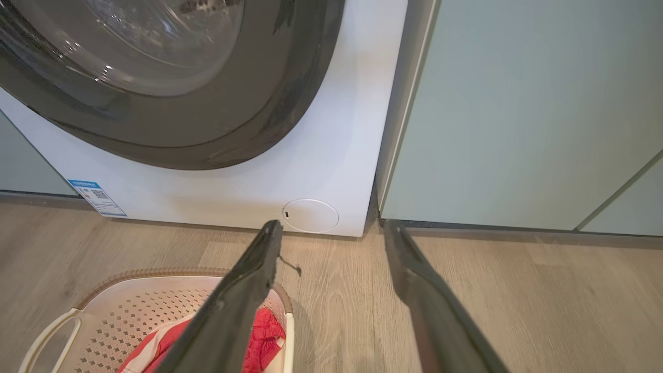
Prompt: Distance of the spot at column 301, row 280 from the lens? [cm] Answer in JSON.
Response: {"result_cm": 51.7}

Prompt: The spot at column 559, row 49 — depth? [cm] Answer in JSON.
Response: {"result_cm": 28.5}

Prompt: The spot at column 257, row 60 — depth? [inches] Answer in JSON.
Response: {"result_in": 10.6}

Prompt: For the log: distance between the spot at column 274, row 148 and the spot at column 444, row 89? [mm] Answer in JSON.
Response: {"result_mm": 249}

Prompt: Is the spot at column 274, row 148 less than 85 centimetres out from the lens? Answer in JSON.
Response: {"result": true}

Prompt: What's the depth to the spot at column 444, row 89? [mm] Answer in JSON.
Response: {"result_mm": 327}

